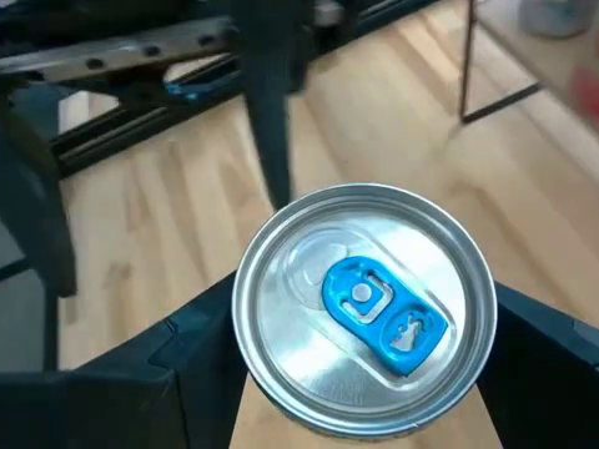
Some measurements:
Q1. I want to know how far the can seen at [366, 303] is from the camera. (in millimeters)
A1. Looks like 80 millimeters.

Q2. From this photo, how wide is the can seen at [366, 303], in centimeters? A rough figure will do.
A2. Looks like 5 centimeters.

